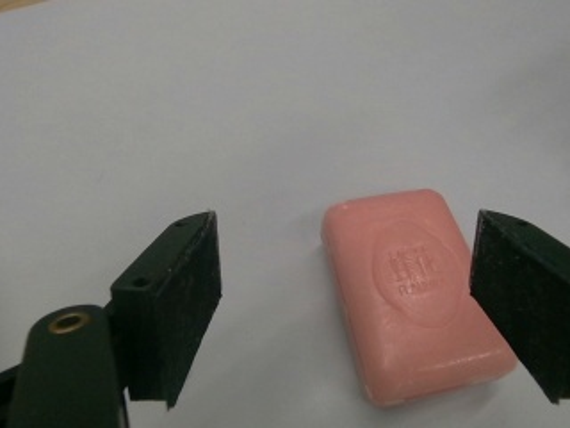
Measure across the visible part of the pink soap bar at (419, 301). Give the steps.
Actual span ≈ 7.3 cm
Opposite edges: (390, 195), (444, 389)
Span in pixels = √((444 − 390)² + (389 − 195)²) = 201 px
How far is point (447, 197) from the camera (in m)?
0.192
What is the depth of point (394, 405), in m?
0.138
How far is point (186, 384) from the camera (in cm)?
14.1
